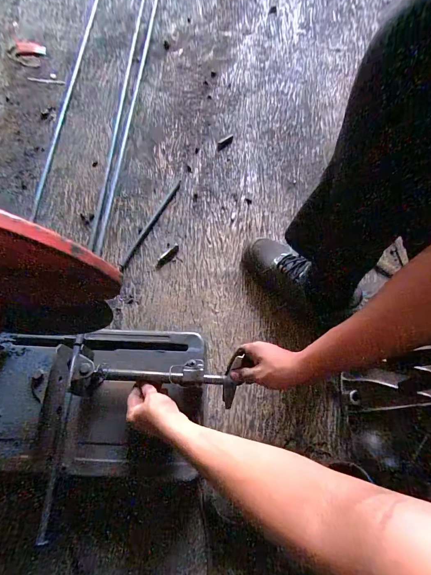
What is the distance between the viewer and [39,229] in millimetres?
208

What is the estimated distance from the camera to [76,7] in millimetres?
1098

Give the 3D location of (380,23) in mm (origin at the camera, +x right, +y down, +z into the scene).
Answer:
(562, -899, 1120)

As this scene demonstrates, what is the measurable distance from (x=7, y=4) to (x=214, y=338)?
139.5 centimetres

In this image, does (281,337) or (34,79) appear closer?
(281,337)

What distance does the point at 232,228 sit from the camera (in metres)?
0.74

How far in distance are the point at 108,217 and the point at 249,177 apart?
0.38m

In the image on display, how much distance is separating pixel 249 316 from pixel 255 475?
0.39 metres

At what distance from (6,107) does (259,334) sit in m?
0.97

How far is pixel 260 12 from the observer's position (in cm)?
114.0

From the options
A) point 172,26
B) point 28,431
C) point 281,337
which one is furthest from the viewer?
point 172,26

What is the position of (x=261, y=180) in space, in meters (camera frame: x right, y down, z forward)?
(0.118, -0.278, 0.804)

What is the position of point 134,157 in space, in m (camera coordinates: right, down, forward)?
(-0.221, -0.349, 0.816)

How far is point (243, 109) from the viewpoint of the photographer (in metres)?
0.91

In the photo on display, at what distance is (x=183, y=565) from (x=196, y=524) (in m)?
0.05

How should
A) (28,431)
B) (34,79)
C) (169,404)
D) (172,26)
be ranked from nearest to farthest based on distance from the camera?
(169,404) < (28,431) < (34,79) < (172,26)

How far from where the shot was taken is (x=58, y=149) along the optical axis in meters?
0.82

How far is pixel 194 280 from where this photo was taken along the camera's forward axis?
673mm

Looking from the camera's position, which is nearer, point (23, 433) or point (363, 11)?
point (23, 433)

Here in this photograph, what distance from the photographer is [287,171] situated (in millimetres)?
822

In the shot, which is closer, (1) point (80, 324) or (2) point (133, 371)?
(2) point (133, 371)

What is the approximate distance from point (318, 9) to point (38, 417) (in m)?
1.52

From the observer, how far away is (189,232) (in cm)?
72.4
